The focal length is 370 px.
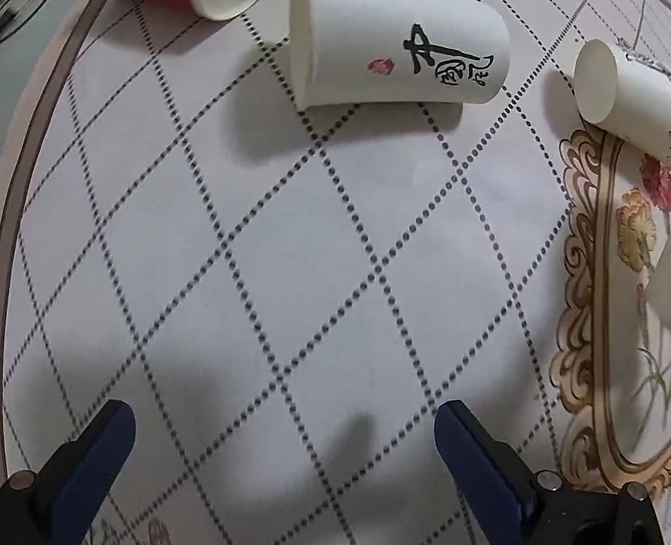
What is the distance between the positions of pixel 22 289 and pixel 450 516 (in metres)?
0.262

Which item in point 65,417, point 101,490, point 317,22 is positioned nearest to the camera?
point 101,490

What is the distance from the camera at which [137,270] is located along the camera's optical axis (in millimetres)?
155

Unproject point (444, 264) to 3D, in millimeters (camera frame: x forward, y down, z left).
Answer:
(161, -4, -49)

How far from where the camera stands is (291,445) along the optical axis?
0.149 meters

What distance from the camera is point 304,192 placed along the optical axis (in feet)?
0.530

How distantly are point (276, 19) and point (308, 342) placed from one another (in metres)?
0.178

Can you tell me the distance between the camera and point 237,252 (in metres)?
0.157

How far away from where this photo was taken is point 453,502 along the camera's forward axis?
14.8cm

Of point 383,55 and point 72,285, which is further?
point 72,285

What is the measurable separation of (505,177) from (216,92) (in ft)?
0.498

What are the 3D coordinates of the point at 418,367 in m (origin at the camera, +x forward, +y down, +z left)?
(0.155, 0.041, -0.037)

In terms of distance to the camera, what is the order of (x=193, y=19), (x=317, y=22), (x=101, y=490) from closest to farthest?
(x=101, y=490) < (x=317, y=22) < (x=193, y=19)

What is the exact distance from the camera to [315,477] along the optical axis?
0.484ft

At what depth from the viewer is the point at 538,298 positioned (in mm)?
161

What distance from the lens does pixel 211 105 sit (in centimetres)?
16.5

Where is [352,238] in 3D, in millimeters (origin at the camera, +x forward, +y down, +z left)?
(160, -15, -8)

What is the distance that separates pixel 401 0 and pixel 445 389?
0.160 m

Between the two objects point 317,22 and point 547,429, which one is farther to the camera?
point 547,429

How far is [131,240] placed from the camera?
156mm

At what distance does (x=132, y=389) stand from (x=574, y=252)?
0.234 meters

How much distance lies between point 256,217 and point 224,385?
7.6cm

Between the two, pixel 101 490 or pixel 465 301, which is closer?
pixel 101 490
